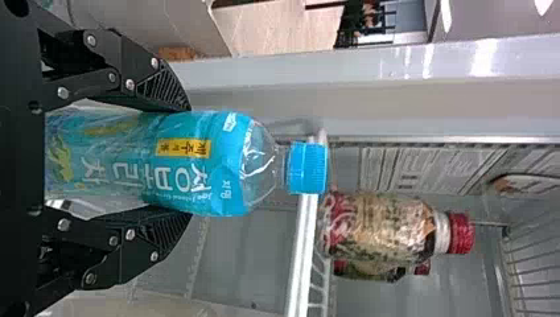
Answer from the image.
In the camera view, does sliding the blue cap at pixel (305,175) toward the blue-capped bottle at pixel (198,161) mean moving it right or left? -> left
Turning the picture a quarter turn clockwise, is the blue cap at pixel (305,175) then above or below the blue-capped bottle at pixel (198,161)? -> below
